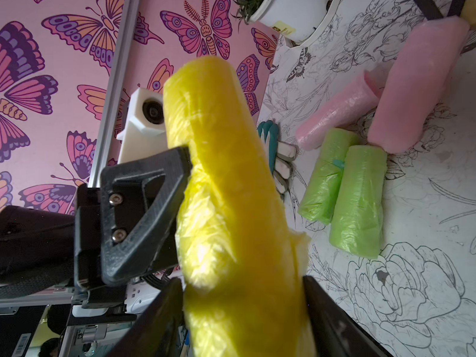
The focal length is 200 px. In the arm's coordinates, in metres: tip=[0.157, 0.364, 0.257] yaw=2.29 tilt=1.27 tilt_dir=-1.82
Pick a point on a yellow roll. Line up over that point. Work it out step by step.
Yellow roll: at (242, 256)
Going straight down, the gripper lands at: (241, 289)
Gap right in the image: about 0.023 m
Gap up in the image: about 0.011 m
Image right, in the arm's axes = (cos(yaw), sin(yaw)) = (cos(2.29), sin(2.29)) = (-0.659, 0.752)
Image up, in the arm's axes = (-sin(yaw), cos(yaw)) = (-0.752, -0.659)
Move = gap right * image right + gap up * image up = 0.023 * (-0.659, 0.752) + 0.011 * (-0.752, -0.659) = (-0.023, 0.010) m
New position = tip + move = (0.157, 0.364) + (-0.023, 0.010) = (0.134, 0.374) m
Distance to move = sqrt((-0.023)^2 + 0.010^2) = 0.025 m
Lined up before moving (within 0.02 m)? 0.025 >= 0.02, so no
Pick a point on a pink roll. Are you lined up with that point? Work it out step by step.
Pink roll: at (419, 73)
Going straight down, the gripper lands at: (241, 289)
Gap right in the image: about 0.048 m
Gap up in the image: about 0.204 m
Image right, in the arm's axes = (cos(yaw), sin(yaw)) = (cos(2.29), sin(2.29)) = (-0.659, 0.752)
Image up, in the arm's axes = (-sin(yaw), cos(yaw)) = (-0.752, -0.659)
Move = gap right * image right + gap up * image up = 0.048 * (-0.659, 0.752) + 0.204 * (-0.752, -0.659) = (-0.185, -0.098) m
New position = tip + move = (0.157, 0.364) + (-0.185, -0.098) = (-0.028, 0.266) m
Distance to move = sqrt((-0.185)^2 + (-0.098)^2) = 0.209 m
Lined up (within 0.02 m)? 0.209 >= 0.02, so no
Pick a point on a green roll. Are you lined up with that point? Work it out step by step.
Green roll: at (318, 201)
Going straight down, the gripper lands at: (241, 289)
Gap right in the image: about -0.115 m (as if seen from straight overhead; perspective puts the point's pixel right of the landing spot)
Gap up in the image: about 0.104 m
Image right, in the arm's axes = (cos(yaw), sin(yaw)) = (cos(2.29), sin(2.29)) = (-0.659, 0.752)
Image up, in the arm's axes = (-sin(yaw), cos(yaw)) = (-0.752, -0.659)
Move = gap right * image right + gap up * image up = -0.115 * (-0.659, 0.752) + 0.104 * (-0.752, -0.659) = (-0.002, -0.155) m
New position = tip + move = (0.157, 0.364) + (-0.002, -0.155) = (0.155, 0.209) m
Distance to move = sqrt((-0.002)^2 + (-0.155)^2) = 0.155 m
Lined up (within 0.02 m)? 0.155 >= 0.02, so no
